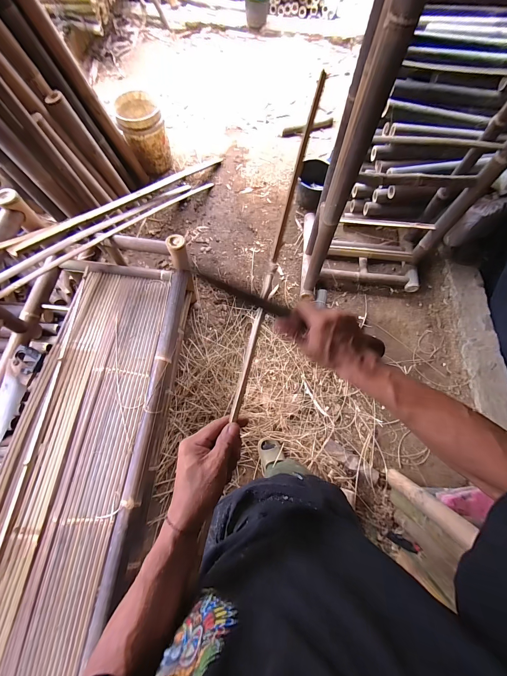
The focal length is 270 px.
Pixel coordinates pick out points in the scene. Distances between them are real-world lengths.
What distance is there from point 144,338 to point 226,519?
901 millimetres

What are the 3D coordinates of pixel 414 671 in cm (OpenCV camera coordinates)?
(10.6, 22.0, 17.6)

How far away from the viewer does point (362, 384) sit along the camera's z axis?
0.355 m

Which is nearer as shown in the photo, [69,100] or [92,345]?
[92,345]

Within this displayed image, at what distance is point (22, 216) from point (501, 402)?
2384 millimetres

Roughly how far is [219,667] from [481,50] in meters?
2.399

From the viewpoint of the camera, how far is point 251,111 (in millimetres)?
2191

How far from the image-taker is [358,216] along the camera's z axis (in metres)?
1.747

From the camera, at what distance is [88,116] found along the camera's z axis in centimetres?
141.0

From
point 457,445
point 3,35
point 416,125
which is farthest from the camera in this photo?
point 416,125

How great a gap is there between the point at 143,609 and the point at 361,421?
1272 millimetres

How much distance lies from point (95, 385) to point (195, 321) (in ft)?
2.029

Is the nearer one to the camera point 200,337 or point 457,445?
point 457,445

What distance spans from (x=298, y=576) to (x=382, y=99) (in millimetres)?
1020

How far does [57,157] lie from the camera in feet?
4.088

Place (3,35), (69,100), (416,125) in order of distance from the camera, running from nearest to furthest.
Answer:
(3,35) → (69,100) → (416,125)

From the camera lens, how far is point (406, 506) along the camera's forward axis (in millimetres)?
1110

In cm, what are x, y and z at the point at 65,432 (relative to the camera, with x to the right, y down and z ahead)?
(-71.1, 35.7, 101.2)

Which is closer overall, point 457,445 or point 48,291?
point 457,445

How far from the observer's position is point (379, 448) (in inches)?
51.64

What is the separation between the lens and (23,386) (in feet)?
3.532

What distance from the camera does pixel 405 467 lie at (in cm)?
129.0

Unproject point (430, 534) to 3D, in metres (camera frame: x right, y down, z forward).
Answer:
(0.651, 0.721, 0.982)
